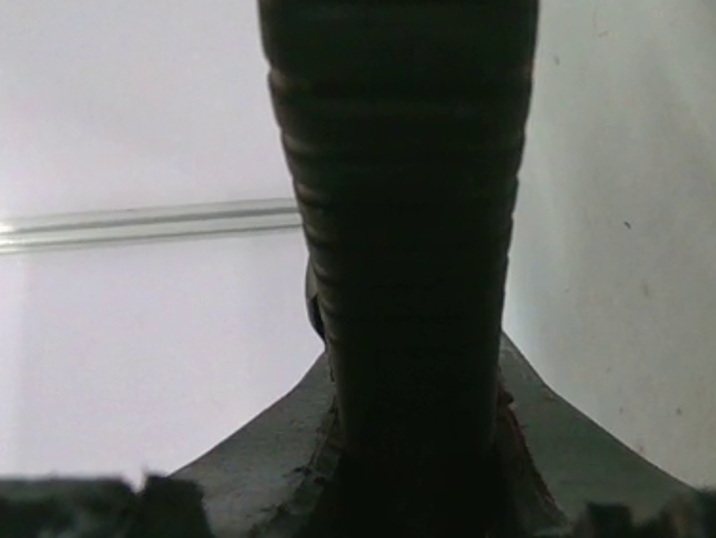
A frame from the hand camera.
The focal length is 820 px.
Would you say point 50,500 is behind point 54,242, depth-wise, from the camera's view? nope
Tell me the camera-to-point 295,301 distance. 37.6 in
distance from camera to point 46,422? 34.7 in
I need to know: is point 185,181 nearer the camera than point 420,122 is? nope
